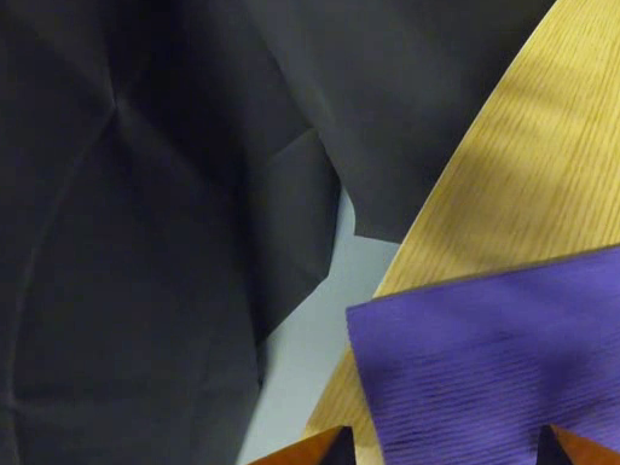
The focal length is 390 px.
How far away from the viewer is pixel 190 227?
53.5 cm

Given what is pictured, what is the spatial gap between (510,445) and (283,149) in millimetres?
594

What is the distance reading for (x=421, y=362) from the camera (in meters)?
0.138

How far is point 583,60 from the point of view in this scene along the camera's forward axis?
0.559ft

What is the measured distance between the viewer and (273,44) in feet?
1.504

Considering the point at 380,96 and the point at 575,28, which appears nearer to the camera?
the point at 575,28

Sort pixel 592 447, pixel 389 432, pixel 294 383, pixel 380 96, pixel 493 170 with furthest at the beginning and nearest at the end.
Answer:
pixel 294 383
pixel 380 96
pixel 493 170
pixel 389 432
pixel 592 447

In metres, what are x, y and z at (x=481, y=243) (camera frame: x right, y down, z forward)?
(0.071, 0.004, 0.149)

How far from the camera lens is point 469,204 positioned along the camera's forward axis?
0.513 ft

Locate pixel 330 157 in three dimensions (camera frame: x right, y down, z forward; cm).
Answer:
(2.8, -13.7, 61.8)

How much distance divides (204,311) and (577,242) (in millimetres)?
495

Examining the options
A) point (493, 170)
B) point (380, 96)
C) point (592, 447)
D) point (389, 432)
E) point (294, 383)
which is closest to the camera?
point (592, 447)

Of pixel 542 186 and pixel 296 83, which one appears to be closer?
pixel 542 186

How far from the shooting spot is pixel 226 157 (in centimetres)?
59.9

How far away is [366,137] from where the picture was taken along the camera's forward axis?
55.2cm

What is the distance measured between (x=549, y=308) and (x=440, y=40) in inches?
16.68

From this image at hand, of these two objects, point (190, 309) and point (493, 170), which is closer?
point (493, 170)

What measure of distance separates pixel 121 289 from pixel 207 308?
14.9 centimetres

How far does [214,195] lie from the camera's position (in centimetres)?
58.5

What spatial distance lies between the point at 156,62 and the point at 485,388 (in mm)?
516

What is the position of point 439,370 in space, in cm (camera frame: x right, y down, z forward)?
(4.8, 6.1, 13.5)

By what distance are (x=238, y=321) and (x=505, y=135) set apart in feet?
1.693

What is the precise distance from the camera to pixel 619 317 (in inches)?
4.64
